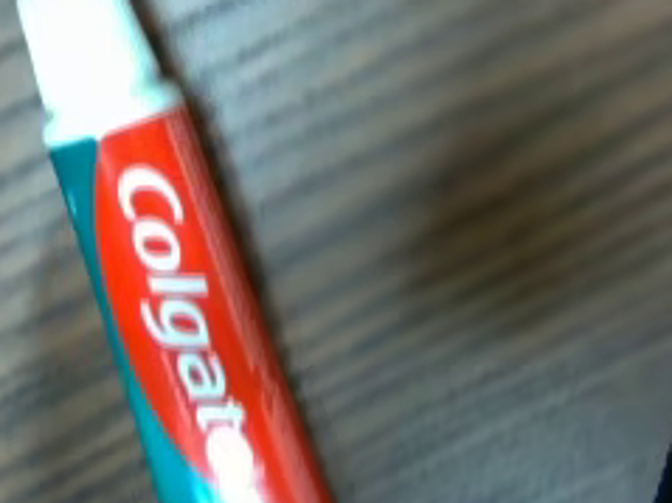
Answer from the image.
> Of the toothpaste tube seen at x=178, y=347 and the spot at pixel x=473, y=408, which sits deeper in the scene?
The spot at pixel x=473, y=408, it's more distant.
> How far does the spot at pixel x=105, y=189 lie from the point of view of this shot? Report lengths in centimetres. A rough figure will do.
13 centimetres.
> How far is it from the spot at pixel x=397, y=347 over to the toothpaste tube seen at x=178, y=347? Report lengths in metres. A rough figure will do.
They're about 0.04 metres apart.
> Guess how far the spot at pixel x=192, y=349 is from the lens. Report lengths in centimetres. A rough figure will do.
I'd say 13 centimetres.
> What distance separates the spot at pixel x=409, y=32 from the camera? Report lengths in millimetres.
Approximately 141 millimetres.
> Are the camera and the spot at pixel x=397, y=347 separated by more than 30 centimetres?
no
